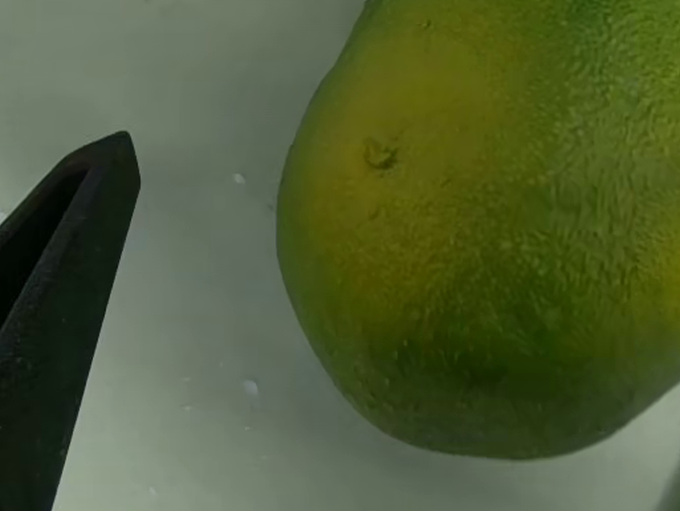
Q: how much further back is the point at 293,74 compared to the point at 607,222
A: about 5.8 cm
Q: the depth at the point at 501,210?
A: about 9.0 cm
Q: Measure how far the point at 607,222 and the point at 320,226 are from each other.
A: about 3.2 cm
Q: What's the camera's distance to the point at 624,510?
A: about 16.9 cm
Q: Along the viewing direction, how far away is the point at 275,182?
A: about 15.3 cm
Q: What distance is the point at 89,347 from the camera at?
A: about 10.5 cm
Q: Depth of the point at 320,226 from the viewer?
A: about 9.9 cm
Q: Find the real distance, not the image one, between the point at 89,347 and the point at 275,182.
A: about 5.6 cm
